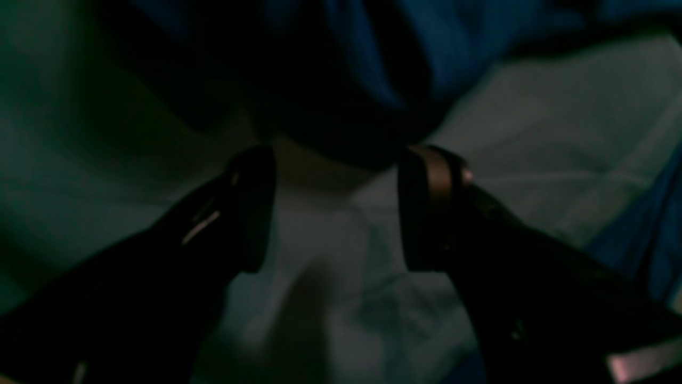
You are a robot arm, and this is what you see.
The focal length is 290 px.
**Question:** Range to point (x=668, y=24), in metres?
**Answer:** 0.193

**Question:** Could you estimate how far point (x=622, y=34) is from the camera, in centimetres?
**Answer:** 18.6

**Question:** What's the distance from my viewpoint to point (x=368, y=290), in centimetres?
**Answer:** 15.7

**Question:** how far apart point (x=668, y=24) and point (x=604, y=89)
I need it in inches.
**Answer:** 3.0

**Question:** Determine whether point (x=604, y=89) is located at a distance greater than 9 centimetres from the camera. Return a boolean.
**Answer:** true

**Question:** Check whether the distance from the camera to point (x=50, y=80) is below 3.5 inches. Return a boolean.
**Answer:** false

